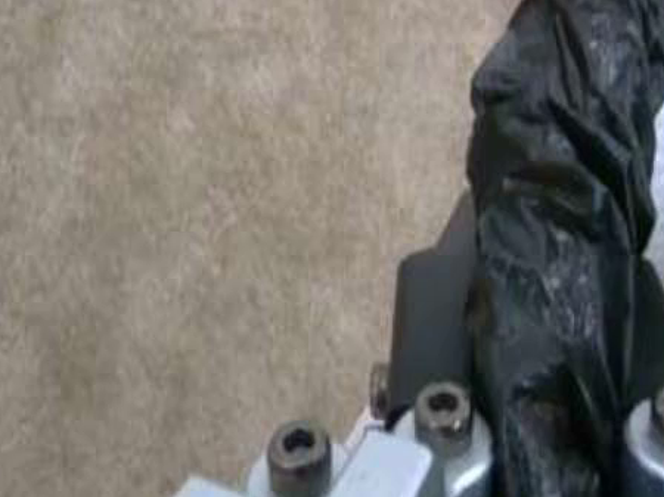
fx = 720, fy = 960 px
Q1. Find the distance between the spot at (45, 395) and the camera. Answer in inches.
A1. 18.4 inches

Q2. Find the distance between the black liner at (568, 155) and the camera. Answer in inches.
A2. 4.1 inches

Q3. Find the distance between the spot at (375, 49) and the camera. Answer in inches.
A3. 27.0 inches

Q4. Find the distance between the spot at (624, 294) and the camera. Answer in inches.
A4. 4.0 inches

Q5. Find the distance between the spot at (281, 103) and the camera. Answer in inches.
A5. 24.2 inches

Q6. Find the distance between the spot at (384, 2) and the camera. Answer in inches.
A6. 27.9 inches

